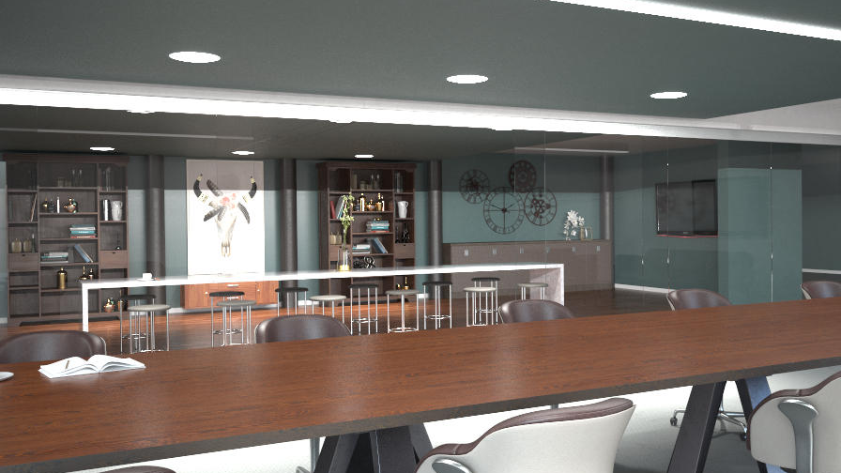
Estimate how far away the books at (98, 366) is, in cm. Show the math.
Edge pixels: (39, 371), (137, 360)
Actual size ~ 31.9 cm
Size in the image = sqrt((137 - 39)**2 + (371 - 360)**2) = 99 px
Focal length ~ 830 px
Depth = focal length * actual size / size in the image = 830 * 31.9 / 99 = 267.4 cm
